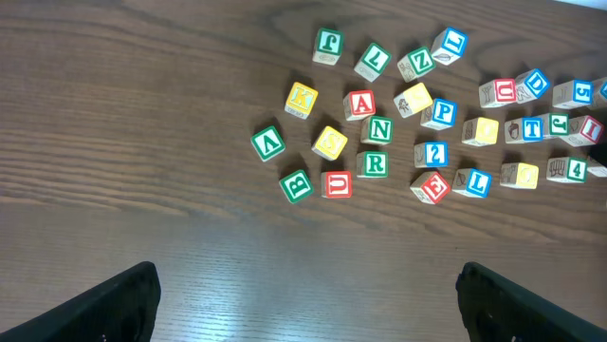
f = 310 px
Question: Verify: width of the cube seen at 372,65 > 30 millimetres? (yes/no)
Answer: yes

